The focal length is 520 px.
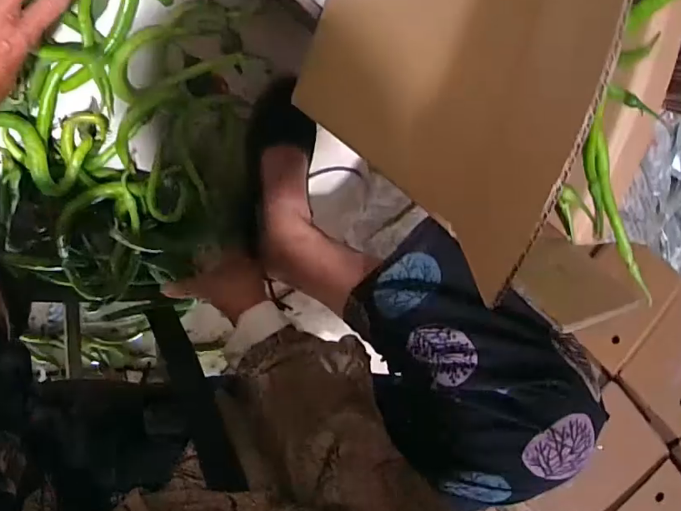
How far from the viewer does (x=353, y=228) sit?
2.458ft

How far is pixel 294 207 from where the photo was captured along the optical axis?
574 millimetres

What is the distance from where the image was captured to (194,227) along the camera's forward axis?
568mm

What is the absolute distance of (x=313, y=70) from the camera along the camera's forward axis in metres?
0.435

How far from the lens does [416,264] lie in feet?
1.614

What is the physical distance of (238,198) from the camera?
0.578 m

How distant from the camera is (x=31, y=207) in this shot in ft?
1.581

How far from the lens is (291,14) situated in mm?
525

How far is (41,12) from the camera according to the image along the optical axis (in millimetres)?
306
